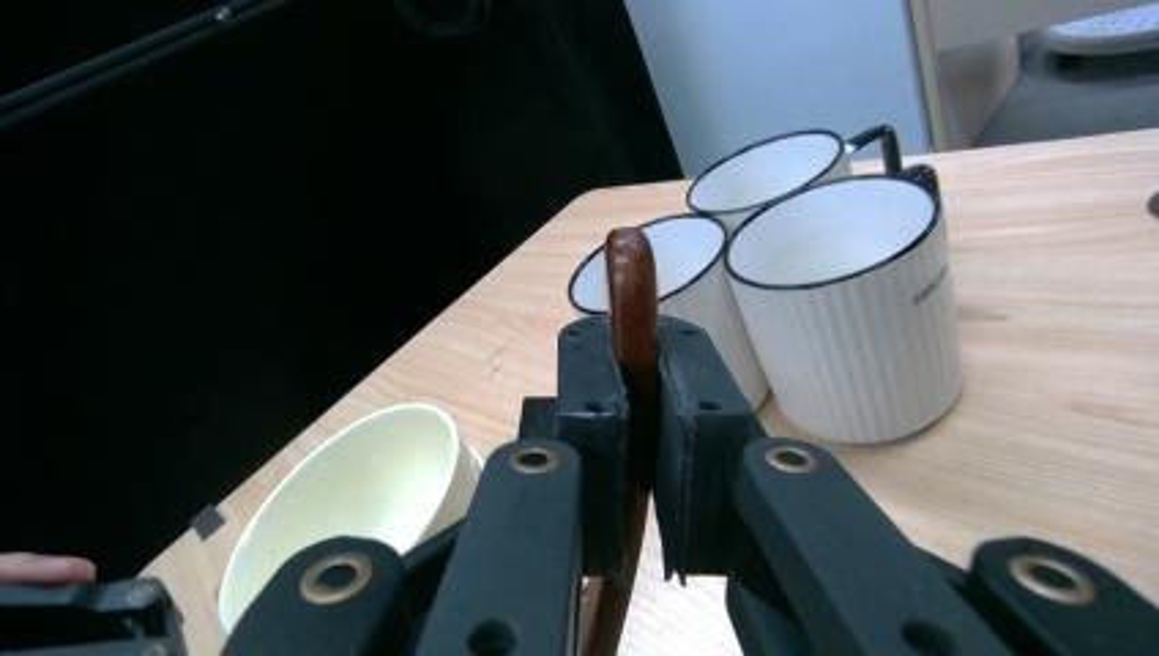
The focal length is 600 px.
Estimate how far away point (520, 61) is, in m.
1.58
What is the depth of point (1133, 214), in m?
0.31
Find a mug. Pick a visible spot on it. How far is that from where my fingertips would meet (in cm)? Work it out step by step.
Where the fingertips would meet: at (624, 362), depth ≈ 11.2 cm
Mug: at (837, 252), depth ≈ 28.3 cm
Ahead = object depth - fingertip depth = 28.3 - 11.2 = 17.1 cm
Right of the fingertips ≈ 11.6 cm
Down from the fingertips ≈ -4.2 cm
Total distance = √(ahead² + right² + down²) = √(17.1² + 11.6² + (-4.2)²) = 21.1 cm
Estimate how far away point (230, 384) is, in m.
1.21
